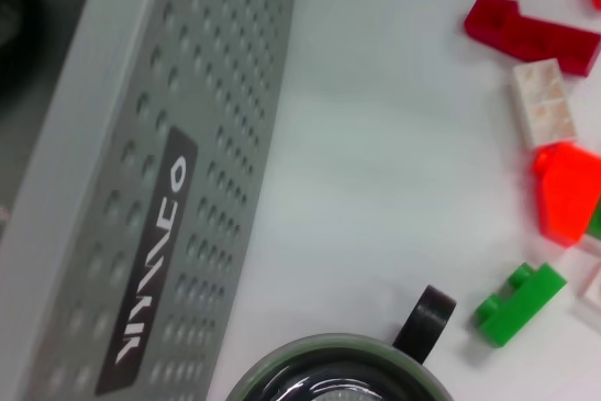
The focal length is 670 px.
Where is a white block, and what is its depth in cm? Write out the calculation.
Position in the image: (538, 85)
Edges: (533, 62), (552, 143)
Span in the image = sqrt((552 - 533)^2 + (143 - 62)^2) = 83 px
Physical span: about 3.1 cm
Distance = focal length * physical span / span in the image = 670 * 3.1 / 83 = 25.0 cm
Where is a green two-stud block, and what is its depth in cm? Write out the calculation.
Position in the image: (502, 315)
Edges: (483, 334), (550, 267)
Span in the image = sqrt((550 - 483)^2 + (334 - 267)^2) = 95 px
Physical span: about 3.2 cm
Distance = focal length * physical span / span in the image = 670 * 3.2 / 95 = 22.6 cm
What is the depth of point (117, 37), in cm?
10.5
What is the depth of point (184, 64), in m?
0.148
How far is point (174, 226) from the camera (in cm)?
15.9
